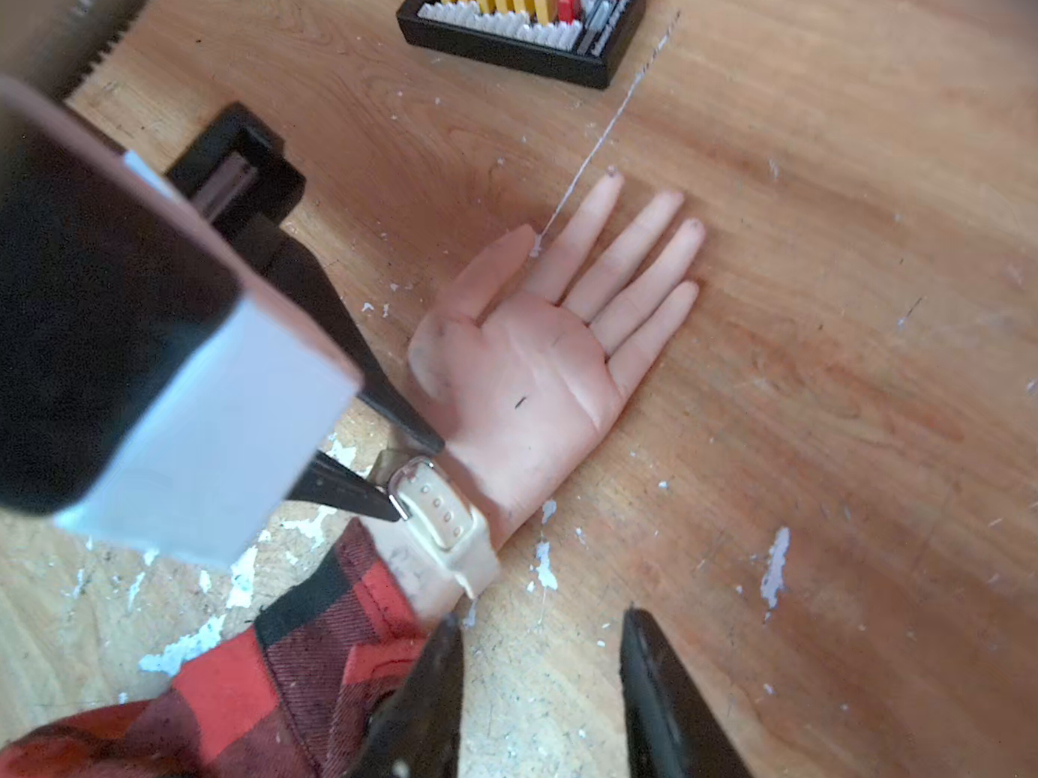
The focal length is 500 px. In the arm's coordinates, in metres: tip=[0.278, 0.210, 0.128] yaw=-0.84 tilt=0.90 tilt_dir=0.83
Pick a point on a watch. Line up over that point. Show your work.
Watch: at (448, 527)
Spot straight below the gripper: (579, 623)
Offset right in the picture: about -0.040 m
Offset up in the picture: about 0.028 m
Picture right, in the arm's axes = (cos(yaw), sin(yaw)) = (cos(-0.84), sin(-0.84)) = (0.667, -0.745)
Picture up, in the arm's axes = (-sin(yaw), cos(yaw)) = (0.745, 0.667)
Move = offset right * picture right + offset up * picture up = -0.040 * (0.667, -0.745) + 0.028 * (0.745, 0.667) = (-0.006, 0.048) m
Target = tip + move = (0.278, 0.210) + (-0.006, 0.048) = (0.272, 0.258) m
Length of the move = sqrt((-0.006)^2 + 0.048^2) = 0.048 m
Lined up to begin with (within 0.02 m)? 0.048 >= 0.02, so no
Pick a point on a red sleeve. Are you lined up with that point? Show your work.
Red sleeve: at (249, 739)
Spot straight below the gripper: (579, 623)
Offset right in the picture: about -0.093 m
Offset up in the picture: about -0.028 m
Picture right, in the arm's axes = (cos(yaw), sin(yaw)) = (cos(-0.84), sin(-0.84)) = (0.667, -0.745)
Picture up, in the arm's axes = (-sin(yaw), cos(yaw)) = (0.745, 0.667)
Move = offset right * picture right + offset up * picture up = -0.093 * (0.667, -0.745) + (-0.028) * (0.745, 0.667) = (-0.083, 0.051) m
Target = tip + move = (0.278, 0.210) + (-0.083, 0.051) = (0.195, 0.261) m
Length of the move = sqrt((-0.083)^2 + 0.051^2) = 0.097 m
Lined up (within 0.02 m)? 0.097 >= 0.02, so no
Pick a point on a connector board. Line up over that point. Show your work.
Connector board: at (508, 12)
Spot straight below the gripper: (579, 623)
Offset right in the picture: about -0.035 m
Offset up in the picture: about 0.312 m
Picture right, in the arm's axes = (cos(yaw), sin(yaw)) = (cos(-0.84), sin(-0.84)) = (0.667, -0.745)
Picture up, in the arm's axes = (-sin(yaw), cos(yaw)) = (0.745, 0.667)
Move = offset right * picture right + offset up * picture up = -0.035 * (0.667, -0.745) + 0.312 * (0.745, 0.667) = (0.209, 0.234) m
Target = tip + move = (0.278, 0.210) + (0.209, 0.234) = (0.487, 0.444) m
Length of the move = sqrt(0.209^2 + 0.234^2) = 0.314 m
Lined up to begin with (within 0.02 m)? 0.314 >= 0.02, so no
